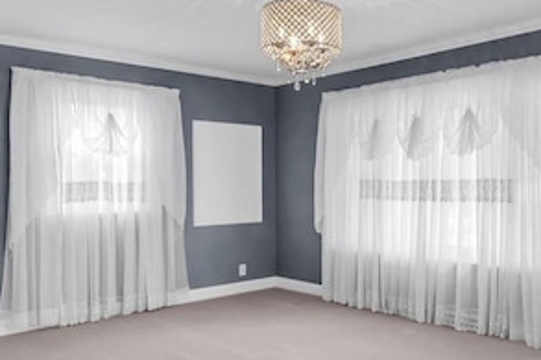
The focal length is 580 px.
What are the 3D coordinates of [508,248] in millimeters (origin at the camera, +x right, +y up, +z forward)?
(1948, -563, 4509)

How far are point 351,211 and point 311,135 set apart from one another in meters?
1.19

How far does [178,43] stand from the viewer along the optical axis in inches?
218

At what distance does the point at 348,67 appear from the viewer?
622 centimetres

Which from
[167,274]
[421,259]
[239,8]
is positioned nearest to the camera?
[239,8]

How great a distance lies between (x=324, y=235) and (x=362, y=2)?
9.69 ft

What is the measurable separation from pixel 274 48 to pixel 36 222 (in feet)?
10.2

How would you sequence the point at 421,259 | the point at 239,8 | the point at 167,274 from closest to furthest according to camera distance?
the point at 239,8, the point at 421,259, the point at 167,274

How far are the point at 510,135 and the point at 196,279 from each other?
372cm

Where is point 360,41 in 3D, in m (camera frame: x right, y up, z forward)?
(0.83, 1.25, 5.20)

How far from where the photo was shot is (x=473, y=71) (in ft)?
15.9

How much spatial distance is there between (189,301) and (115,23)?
2987 mm

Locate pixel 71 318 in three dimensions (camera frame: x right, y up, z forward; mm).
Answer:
(-1736, -1248, 5658)

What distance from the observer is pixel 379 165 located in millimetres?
5756

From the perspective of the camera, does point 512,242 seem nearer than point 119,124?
Yes

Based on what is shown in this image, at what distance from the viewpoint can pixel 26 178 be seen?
5.51 m

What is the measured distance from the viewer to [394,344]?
14.9ft

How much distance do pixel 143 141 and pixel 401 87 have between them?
8.60ft

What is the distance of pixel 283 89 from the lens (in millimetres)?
7188

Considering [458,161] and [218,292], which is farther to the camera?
[218,292]

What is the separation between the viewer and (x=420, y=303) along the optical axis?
523 cm

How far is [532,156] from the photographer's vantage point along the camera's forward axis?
14.2 feet

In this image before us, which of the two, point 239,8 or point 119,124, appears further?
point 119,124
